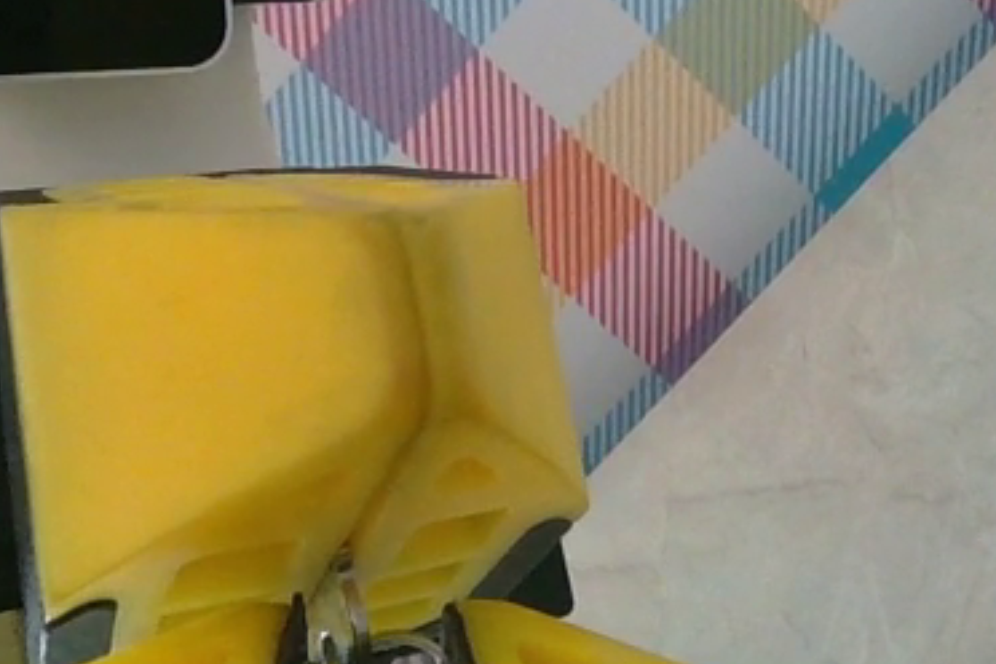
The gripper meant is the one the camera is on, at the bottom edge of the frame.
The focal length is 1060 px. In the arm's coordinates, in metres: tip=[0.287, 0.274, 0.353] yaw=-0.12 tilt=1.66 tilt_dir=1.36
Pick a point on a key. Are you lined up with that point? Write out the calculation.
Key: pixel (344, 641)
Going straight down, the gripper lands at: (371, 654)
Offset right in the image ≈ -0.005 m
Offset up in the image ≈ 0.005 m
Image right, in the arm's axes = (cos(yaw), sin(yaw)) = (cos(-0.12), sin(-0.12)) = (0.993, -0.120)
Image up, in the arm's axes = (-sin(yaw), cos(yaw)) = (0.120, 0.993)
Move = offset right × image right + offset up × image up = -0.005 × (0.993, -0.120) + 0.005 × (0.120, 0.993) = (-0.004, 0.006) m
New position = tip + move = (0.287, 0.274) + (-0.004, 0.006) = (0.283, 0.280) m
Distance to move = √((-0.004)² + 0.006²) = 0.007 m
Lined up (within 0.02 m)? 0.007 < 0.02, so yes
